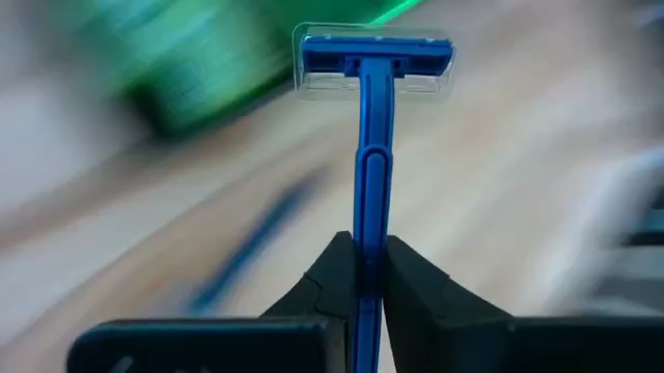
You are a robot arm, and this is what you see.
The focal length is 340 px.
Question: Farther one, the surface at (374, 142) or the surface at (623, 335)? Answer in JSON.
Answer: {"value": "surface at (374, 142)"}

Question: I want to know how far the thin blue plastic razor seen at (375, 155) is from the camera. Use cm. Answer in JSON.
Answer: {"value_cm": 9.0}

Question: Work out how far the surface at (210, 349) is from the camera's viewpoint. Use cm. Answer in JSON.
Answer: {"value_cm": 3.6}

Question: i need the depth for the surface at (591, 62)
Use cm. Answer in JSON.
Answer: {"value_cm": 37.4}

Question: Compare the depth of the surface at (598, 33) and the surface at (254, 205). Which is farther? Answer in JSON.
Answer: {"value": "surface at (598, 33)"}

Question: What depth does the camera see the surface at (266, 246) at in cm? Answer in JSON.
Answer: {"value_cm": 19.8}

